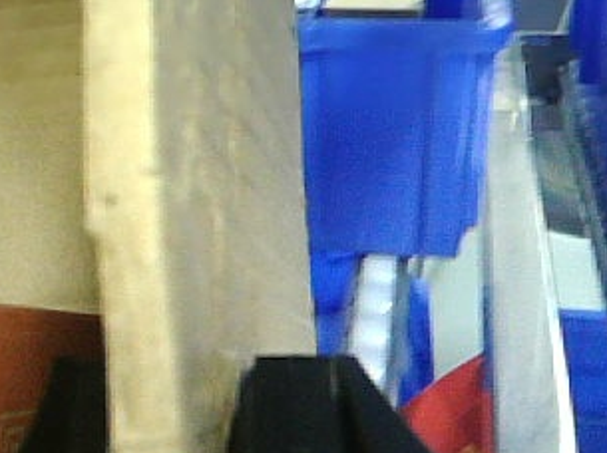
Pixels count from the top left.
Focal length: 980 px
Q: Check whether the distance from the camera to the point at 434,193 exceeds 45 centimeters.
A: Yes.
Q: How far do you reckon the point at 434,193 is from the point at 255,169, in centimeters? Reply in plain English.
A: The 3D distance between the point at 434,193 and the point at 255,169 comes to 55.2 centimeters.
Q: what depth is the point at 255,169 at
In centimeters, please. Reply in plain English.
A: The distance between the lens and the point at 255,169 is 13.0 centimeters.
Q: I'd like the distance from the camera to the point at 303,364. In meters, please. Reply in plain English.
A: Relative to the camera, the point at 303,364 sits at a depth of 0.105 meters.
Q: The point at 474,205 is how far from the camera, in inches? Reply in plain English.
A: The depth of the point at 474,205 is 27.3 inches.
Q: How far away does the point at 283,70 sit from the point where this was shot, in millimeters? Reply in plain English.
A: Looking through the camera, the point at 283,70 is about 172 millimeters away.
